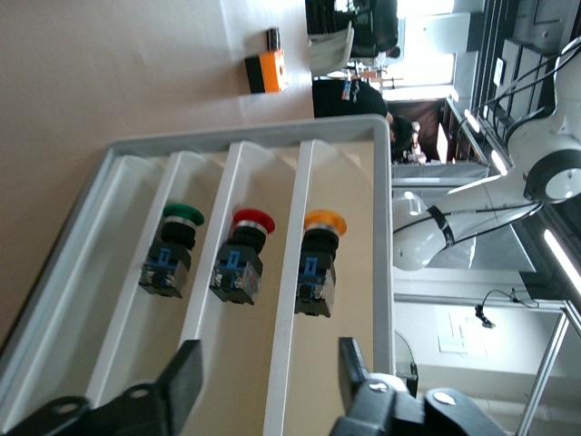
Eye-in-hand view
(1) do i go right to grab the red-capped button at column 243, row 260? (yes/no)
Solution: no
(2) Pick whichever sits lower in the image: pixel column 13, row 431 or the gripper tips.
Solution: Pixel column 13, row 431 is lower in the image.
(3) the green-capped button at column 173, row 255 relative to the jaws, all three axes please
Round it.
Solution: It needs 3 inches left, 1 inch up and 5 inches forward.
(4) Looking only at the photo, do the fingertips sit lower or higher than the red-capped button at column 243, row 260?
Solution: The fingertips are lower in the photo.
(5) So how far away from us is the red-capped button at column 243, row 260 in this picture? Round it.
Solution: About 11 inches from the camera.
